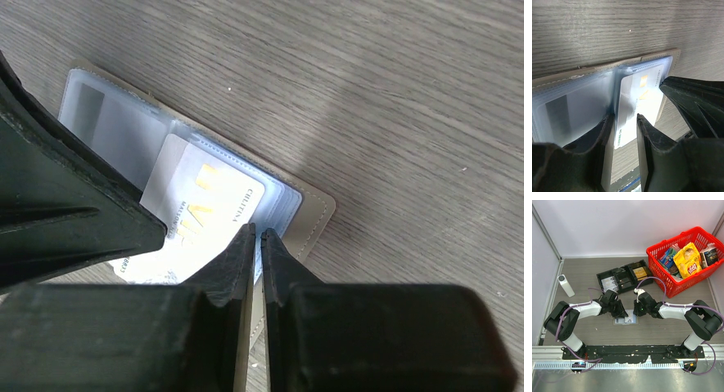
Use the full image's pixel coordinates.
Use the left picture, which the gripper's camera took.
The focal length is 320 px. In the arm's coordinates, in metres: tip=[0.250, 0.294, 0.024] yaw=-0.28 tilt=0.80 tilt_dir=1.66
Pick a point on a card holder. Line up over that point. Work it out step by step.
Card holder: pixel (315, 212)
Spot straight below the gripper: (257, 234)
Gap right in the image ~ 0.025 m
Gap up in the image ~ 0.010 m
Image right, in the arm's axes = (cos(yaw), sin(yaw)) = (cos(-0.28), sin(-0.28)) = (0.961, -0.276)
Image up, in the arm's axes = (-sin(yaw), cos(yaw)) = (0.276, 0.961)
Move = gap right * image right + gap up * image up = 0.025 * (0.961, -0.276) + 0.010 * (0.276, 0.961) = (0.027, 0.003) m
Goal = tip + move = (0.250, 0.294) + (0.027, 0.003) = (0.277, 0.297) m
Length of the move = sqrt(0.027**2 + 0.003**2) = 0.027 m
Lined up to begin with (within 0.02 m)? 0.027 >= 0.02, so no
